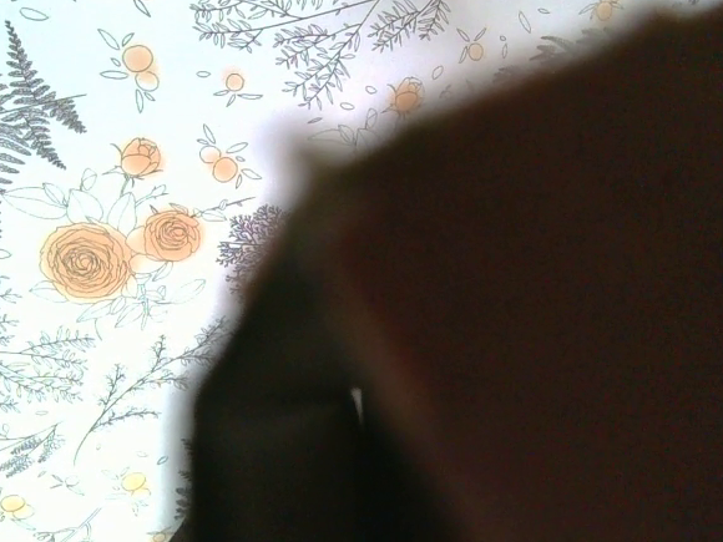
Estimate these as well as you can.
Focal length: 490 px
I need the actual distance from the surface at <21, 308> to the surface at <456, 14>, not the on-screen one.
around 26.8 centimeters

From the surface at <127, 410>, how far is the surface at <571, 49>?
around 32.8 centimeters

What's the distance to the surface at <59, 198> from the camera position?
around 23.1 centimeters

Between the surface at <21, 308> and the surface at <571, 49>, which is at greater depth?
the surface at <571, 49>

Tell me the distance from the camera to the surface at <456, 14>.
around 26.0 centimeters

How far apart, point to point, are the surface at <43, 406> and the surface at <398, 67>?
around 25.6 centimeters

